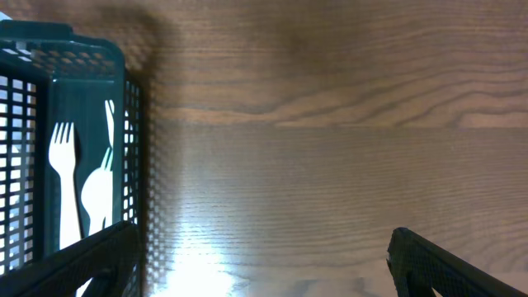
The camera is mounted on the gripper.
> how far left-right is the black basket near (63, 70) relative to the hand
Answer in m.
Close to 0.201 meters left.
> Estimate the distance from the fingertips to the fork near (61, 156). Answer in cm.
It's 28.6 centimeters.
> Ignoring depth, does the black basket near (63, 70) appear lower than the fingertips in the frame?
No.
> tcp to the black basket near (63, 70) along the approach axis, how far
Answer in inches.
Around 7.9 inches to go.
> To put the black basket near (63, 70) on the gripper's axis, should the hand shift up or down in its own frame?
It's up.
